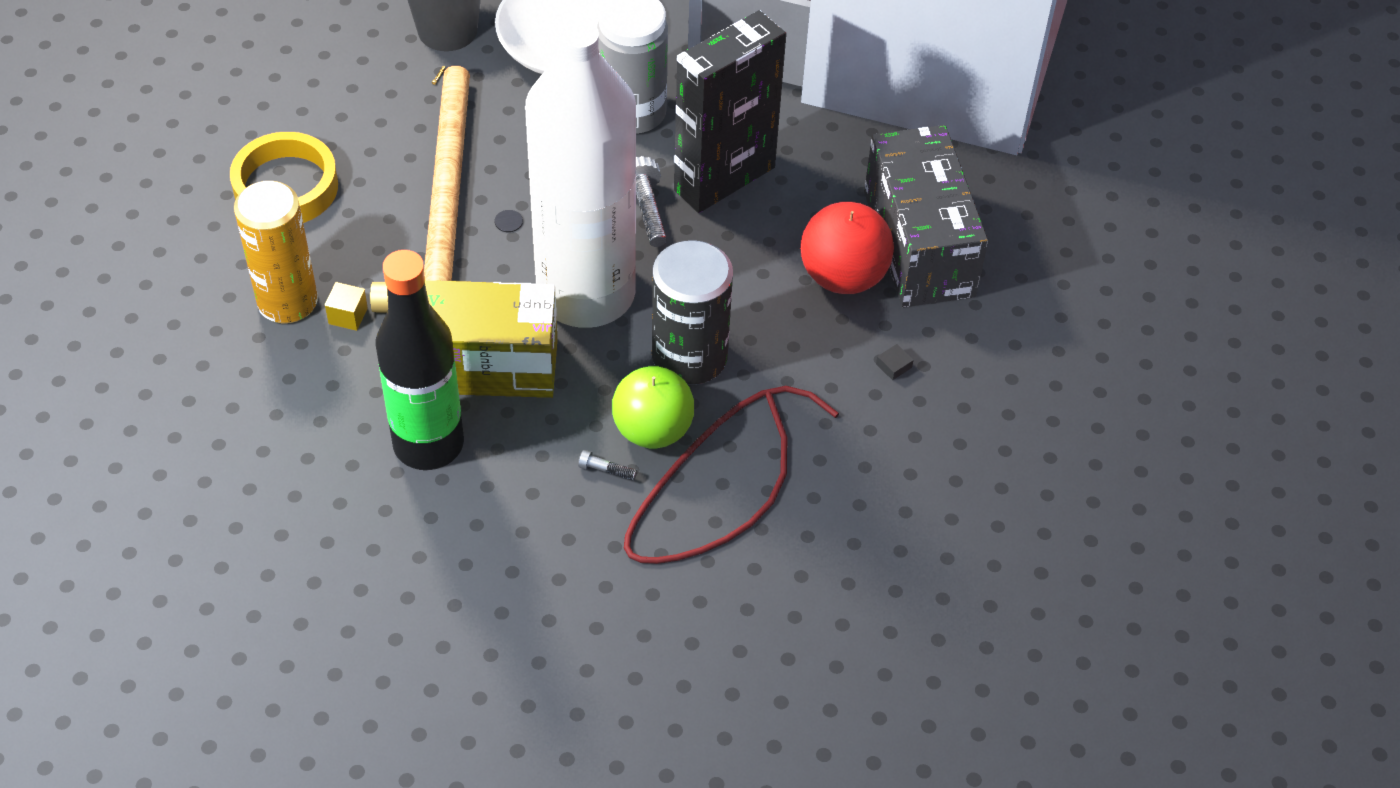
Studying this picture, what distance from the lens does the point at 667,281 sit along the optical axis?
1.648m

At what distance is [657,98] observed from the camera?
6.160ft

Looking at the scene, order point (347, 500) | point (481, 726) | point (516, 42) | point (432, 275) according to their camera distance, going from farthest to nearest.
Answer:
point (516, 42)
point (432, 275)
point (347, 500)
point (481, 726)

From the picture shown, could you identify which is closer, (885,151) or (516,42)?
(885,151)

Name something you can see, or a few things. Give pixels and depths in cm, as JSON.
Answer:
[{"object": "can", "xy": [691, 310], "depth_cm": 164.9}, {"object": "box", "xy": [500, 335], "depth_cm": 166.9}]

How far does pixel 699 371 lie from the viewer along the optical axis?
171.8 cm

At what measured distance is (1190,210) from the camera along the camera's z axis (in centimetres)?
187.2

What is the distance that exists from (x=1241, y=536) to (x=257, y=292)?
0.856m

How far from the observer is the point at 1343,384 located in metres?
1.758

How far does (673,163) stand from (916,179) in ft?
0.799

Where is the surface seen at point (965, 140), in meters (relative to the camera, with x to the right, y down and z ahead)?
(0.252, -0.240, 1.912)

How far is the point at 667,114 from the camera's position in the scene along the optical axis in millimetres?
1925

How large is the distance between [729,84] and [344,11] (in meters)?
0.467

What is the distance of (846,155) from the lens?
1.900 metres

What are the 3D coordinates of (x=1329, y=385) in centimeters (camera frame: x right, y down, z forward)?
(54.8, -0.7, 175.7)

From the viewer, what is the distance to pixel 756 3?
187.4cm

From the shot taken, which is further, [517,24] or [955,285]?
[517,24]

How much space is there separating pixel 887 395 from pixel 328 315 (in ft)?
1.608
